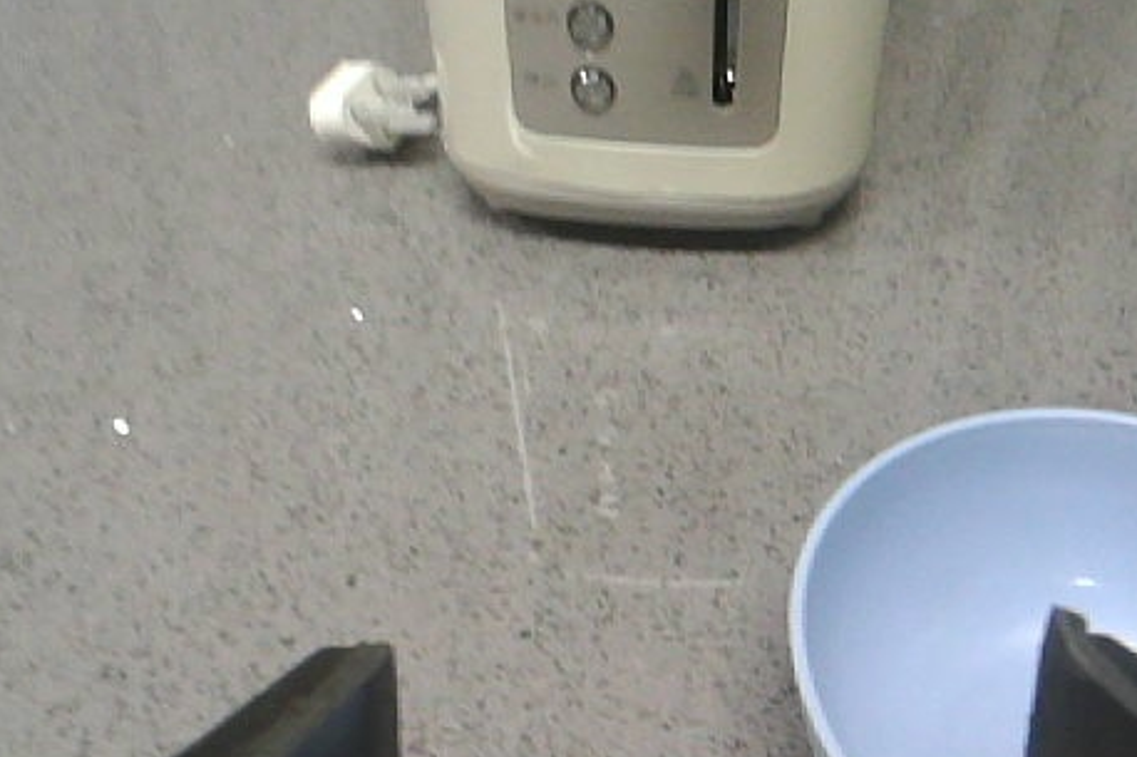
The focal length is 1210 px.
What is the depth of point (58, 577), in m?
0.312
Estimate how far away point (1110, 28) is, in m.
0.555
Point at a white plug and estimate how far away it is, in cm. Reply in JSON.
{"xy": [368, 105], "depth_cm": 44.1}
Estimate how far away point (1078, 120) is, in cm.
49.4
